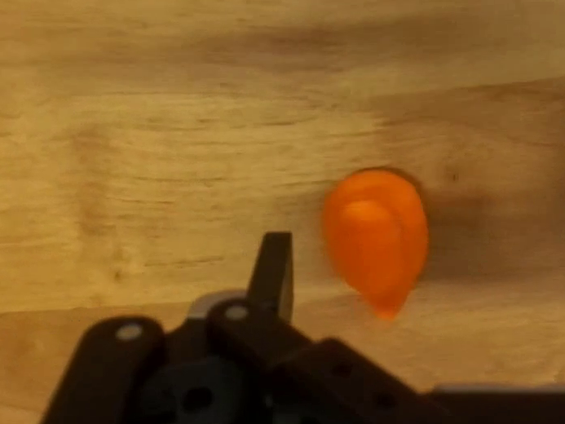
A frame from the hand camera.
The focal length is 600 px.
Determine whether the point at x=226, y=280 is positioned farther from the camera than the point at x=391, y=30. Answer: Yes.
How far into the scene is the point at x=507, y=192, counting from the camera? Roughly is fine. Tell me briefly. Answer: 8in from the camera.
Estimate the camera's range to the point at x=456, y=217. Roughly is fine. Tell me briefly. Answer: Maybe 9in.
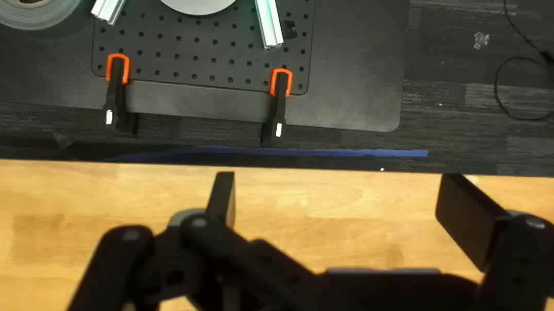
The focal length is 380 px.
Determine whether the point at x=252, y=144 is positioned farther from the camera than the point at x=75, y=41. Answer: Yes.
How far into the scene is the point at x=473, y=88, counting from the camera? Roughly is fine. Tell me briefly. Answer: 59in from the camera.
Estimate the camera's range to the point at x=376, y=199. Roughly is fine. Tell me briefly. Answer: Maybe 23in.
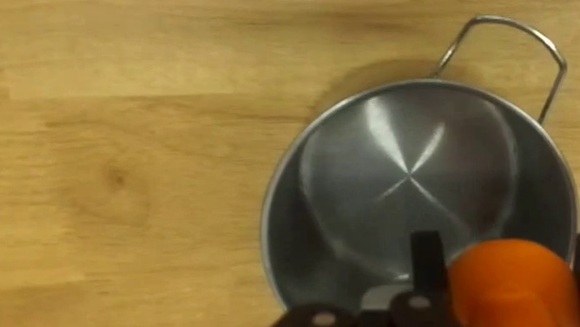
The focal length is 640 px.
How far into the scene is the point at x=558, y=274, counting from the camera? Roughly is fine. Tell me briefly. Answer: 6in from the camera.
Estimate the camera's range to the point at x=157, y=73. Roughly is fine. Tell me briefly. Answer: Maybe 10in.
